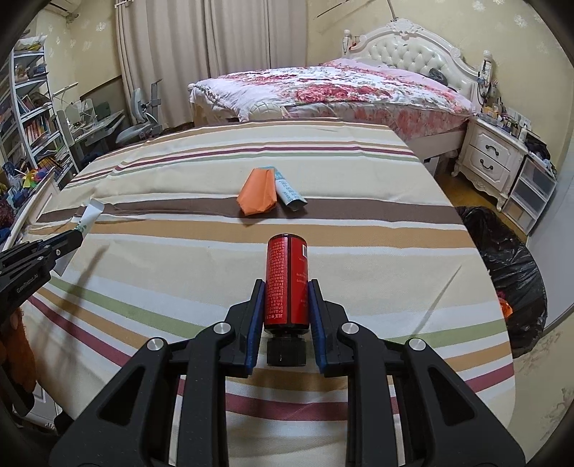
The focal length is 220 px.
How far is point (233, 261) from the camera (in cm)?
17.1
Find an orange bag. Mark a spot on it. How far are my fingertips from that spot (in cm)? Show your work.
Where the fingertips would meet: at (289, 293), depth ≈ 12.9 cm
Orange bag: at (258, 197), depth ≈ 20.4 cm
Forward = object depth − fingertip depth = 20.4 − 12.9 = 7.5 cm
Right of the fingertips ≈ -2.9 cm
Down from the fingertips ≈ -6.9 cm
Straight-line distance = √(forward² + right² + down²) = √(7.5² + (-2.9)² + (-6.9)²) = 10.6 cm
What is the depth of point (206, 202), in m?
0.226
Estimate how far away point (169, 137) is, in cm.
40.7
